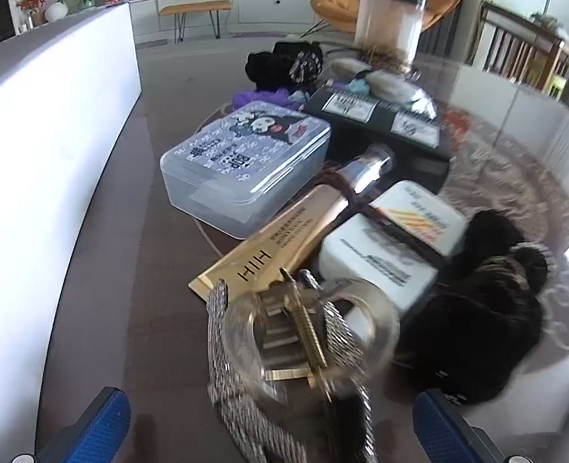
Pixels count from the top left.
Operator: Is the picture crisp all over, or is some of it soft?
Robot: It is somewhat soft and grainy, with fine detail hard to make out.
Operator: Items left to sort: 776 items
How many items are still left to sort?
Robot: 776 items
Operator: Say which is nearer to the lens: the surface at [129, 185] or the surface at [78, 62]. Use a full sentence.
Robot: In the comparison between the surface at [129, 185] and the surface at [78, 62], the closer to the camera is the surface at [78, 62].
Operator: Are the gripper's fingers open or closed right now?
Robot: Open, spread apart
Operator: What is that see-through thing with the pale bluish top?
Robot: It looks like a small clear plastic box with a pale blue-grey lid.
